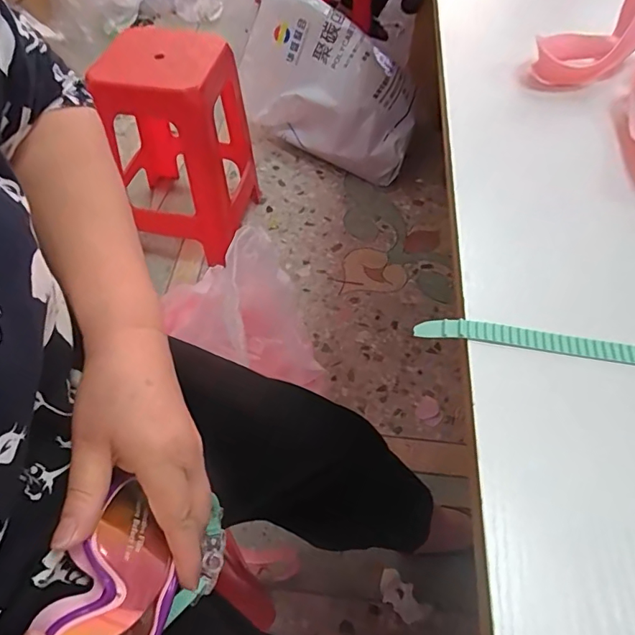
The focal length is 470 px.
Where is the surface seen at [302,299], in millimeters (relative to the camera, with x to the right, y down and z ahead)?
(-41, -47, 1292)

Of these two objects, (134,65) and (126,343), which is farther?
(134,65)

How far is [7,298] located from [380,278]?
1181 millimetres

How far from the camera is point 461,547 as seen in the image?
829 millimetres

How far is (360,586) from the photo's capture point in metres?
0.86

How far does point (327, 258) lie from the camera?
1.38m

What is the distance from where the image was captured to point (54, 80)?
0.32 metres

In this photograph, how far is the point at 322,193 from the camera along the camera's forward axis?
1.57 metres

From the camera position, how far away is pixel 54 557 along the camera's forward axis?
0.24 m

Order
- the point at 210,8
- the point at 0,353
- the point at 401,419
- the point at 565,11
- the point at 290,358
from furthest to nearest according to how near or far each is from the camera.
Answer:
the point at 210,8 > the point at 401,419 > the point at 290,358 > the point at 565,11 > the point at 0,353

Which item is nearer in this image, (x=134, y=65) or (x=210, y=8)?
(x=134, y=65)

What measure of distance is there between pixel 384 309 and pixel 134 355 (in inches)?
41.48

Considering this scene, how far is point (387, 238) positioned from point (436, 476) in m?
0.73

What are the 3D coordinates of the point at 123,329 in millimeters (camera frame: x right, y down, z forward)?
(-118, 7, 281)

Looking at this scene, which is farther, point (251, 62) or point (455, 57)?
point (251, 62)

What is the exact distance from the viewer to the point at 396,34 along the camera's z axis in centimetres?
237.6

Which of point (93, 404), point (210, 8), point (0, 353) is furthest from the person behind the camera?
point (210, 8)

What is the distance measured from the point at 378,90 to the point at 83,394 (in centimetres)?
150.6

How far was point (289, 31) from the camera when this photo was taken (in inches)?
58.17

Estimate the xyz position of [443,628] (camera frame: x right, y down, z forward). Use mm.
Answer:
(224, 553, 823)

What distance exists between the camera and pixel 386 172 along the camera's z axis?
1.58 m

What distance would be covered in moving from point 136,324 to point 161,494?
0.340ft

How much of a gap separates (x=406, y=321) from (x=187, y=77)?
76.8cm
